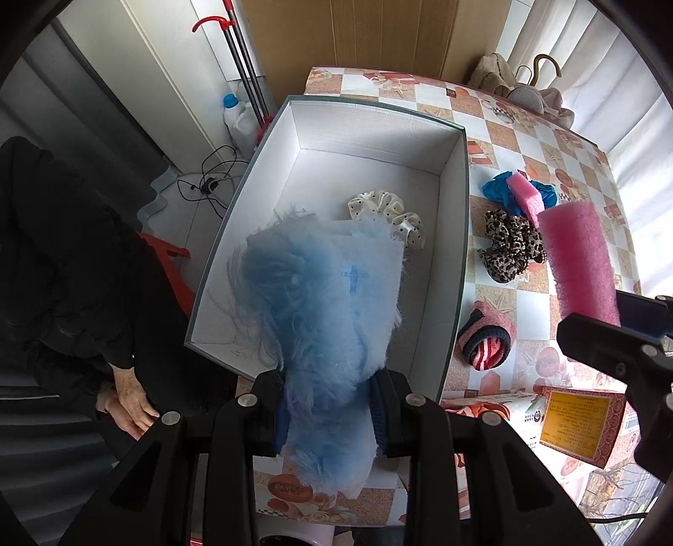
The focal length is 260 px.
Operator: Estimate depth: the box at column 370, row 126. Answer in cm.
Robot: Around 26.0 centimeters.
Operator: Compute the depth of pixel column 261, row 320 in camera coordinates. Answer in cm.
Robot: Depth: 7.9 centimeters.
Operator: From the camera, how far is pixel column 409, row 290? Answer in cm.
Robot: I'd estimate 27.6 centimeters.
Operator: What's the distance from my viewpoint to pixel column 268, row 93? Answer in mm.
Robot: The camera is 793 millimeters from pixel column 268, row 93.
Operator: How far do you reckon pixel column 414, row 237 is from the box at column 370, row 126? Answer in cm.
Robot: Around 14.7 centimeters.
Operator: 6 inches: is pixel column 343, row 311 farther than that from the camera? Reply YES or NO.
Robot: NO
